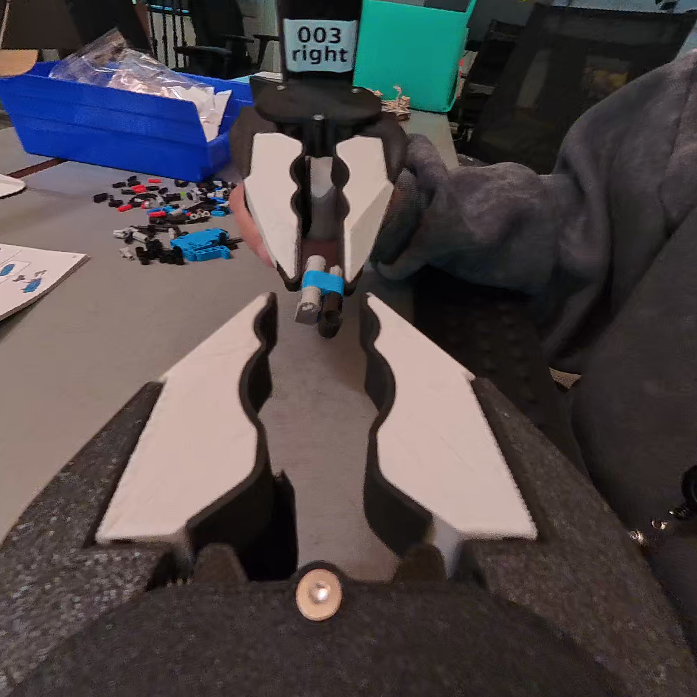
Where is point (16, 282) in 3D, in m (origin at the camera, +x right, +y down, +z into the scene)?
(-0.271, -0.054, 0.306)

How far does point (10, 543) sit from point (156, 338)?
0.249 m

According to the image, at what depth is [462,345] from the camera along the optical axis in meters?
0.305

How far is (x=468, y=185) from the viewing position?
0.350 m

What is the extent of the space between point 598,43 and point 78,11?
1.601 meters

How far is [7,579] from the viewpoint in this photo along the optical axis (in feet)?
0.179

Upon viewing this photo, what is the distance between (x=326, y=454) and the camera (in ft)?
0.773

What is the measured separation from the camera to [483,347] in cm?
30.6

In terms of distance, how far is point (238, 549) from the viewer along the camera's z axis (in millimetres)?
75

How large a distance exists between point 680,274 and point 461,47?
4.111 ft

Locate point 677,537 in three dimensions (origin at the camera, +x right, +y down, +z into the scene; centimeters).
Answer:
(18.1, 10.4, 24.0)

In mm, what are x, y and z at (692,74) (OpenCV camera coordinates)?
(246, -199, 299)

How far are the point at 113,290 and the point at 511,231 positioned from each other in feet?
1.121

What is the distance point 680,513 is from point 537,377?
10.2 centimetres

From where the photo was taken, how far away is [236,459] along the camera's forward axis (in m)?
0.074

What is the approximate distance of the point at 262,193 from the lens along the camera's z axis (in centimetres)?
17.2

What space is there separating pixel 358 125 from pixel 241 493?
0.209 metres

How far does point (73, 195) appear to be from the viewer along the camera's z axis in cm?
45.1
